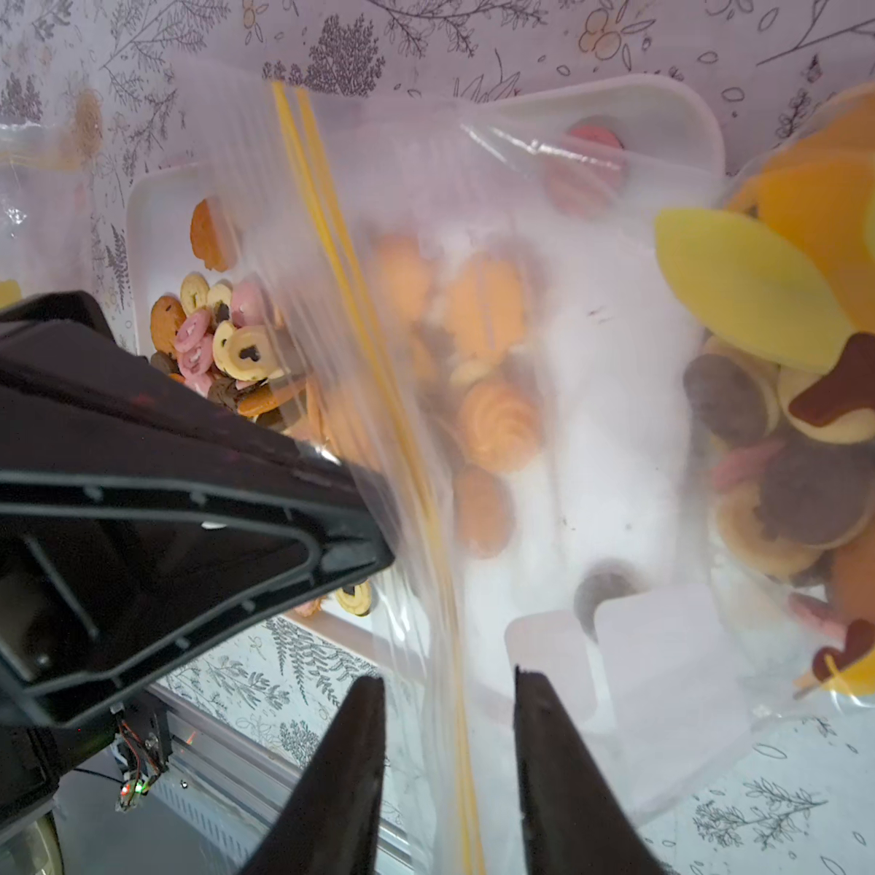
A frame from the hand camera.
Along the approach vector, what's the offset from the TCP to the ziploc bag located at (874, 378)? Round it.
0.04 m
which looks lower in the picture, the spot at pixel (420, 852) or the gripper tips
the spot at pixel (420, 852)
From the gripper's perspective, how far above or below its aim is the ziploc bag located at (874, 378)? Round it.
0.05 m up
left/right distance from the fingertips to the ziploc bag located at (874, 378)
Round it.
0.10 m right
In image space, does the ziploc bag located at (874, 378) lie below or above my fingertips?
above
